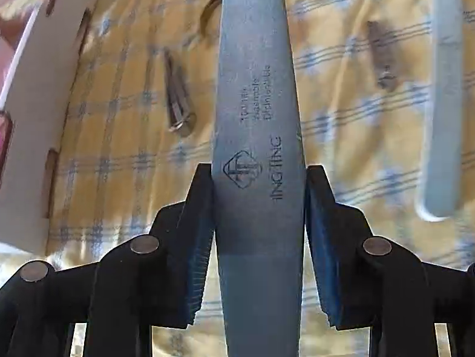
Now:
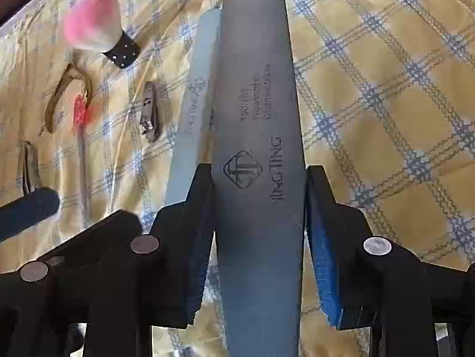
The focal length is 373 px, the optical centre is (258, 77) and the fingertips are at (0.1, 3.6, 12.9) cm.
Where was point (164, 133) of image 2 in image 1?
[405, 86]
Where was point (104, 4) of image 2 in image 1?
out of view
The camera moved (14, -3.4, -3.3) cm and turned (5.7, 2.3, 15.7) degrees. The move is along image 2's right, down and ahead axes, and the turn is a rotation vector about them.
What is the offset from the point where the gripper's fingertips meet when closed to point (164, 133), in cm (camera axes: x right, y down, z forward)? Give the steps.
Match in image 1: (405, 86)
Lens distortion: small
Corrected for the turn = (405, 86) rotated by (-5.7, -2.3, -15.7) degrees = (390, 85)
Disparity in x = 390 - 164 = 226 px
Pixels from centre = 390 - 258 = 132 px
Depth = (focal length × move right - pixels from centre × move ahead) / disparity = (373 × 14 - 132 × (-3.3)) / 226 = (5222 - (-435.6)) / 226 = 5657.6 / 226 = 25.0 cm
Right of the camera ≈ -6.5 cm
Down from the camera ≈ 3.9 cm
Offset = (right, down, depth) - fingertips = (-6.5, 3.9, 25.0) - (0.1, 3.6, 12.9) = (-6.6, 0.3, 12.1) cm
Is that point where the fingertips would close? no
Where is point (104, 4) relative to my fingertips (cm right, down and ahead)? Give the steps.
Match in image 1: out of view, so can't triangulate
Estimated depth ≈ 26.2 cm
Right of the camera ≈ -11.7 cm
Down from the camera ≈ -5.5 cm
Offset = (right, down, depth) - fingertips = (-11.7, -5.5, 26.2) - (0.1, 3.6, 12.9) = (-11.8, -9.1, 13.3) cm
Is that point where the fingertips would close? no
